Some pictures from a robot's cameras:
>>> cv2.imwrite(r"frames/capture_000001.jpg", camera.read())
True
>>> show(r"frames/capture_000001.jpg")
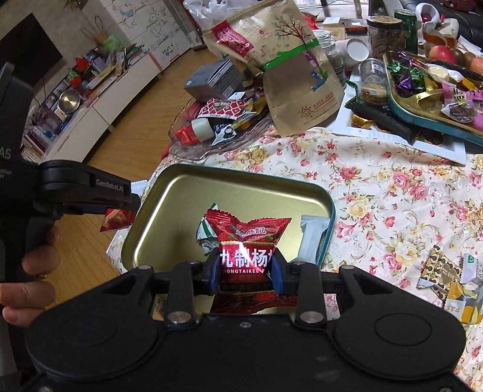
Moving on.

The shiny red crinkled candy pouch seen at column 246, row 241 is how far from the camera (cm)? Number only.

12.6

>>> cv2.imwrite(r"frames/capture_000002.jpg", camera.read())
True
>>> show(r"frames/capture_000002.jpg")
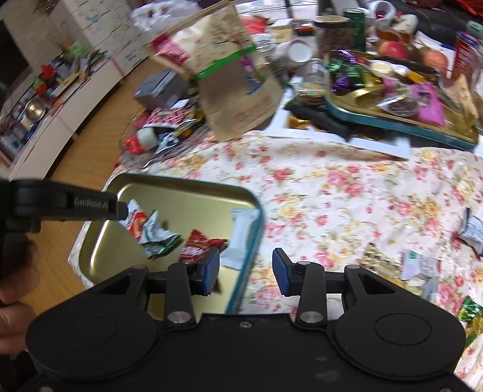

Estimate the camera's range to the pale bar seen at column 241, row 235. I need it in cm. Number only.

26.9

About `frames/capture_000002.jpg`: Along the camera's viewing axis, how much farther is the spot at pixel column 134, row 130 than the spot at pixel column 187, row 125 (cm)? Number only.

8.5

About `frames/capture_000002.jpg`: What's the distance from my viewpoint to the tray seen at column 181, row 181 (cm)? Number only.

33.4

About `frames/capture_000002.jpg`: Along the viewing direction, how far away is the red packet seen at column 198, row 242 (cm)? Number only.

27.0

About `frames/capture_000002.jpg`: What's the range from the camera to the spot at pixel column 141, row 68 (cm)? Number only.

177.1

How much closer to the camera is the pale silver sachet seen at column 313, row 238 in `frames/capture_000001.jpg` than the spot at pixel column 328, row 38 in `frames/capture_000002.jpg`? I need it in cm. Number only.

11.5

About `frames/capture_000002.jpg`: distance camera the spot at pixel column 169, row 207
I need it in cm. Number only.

34.5

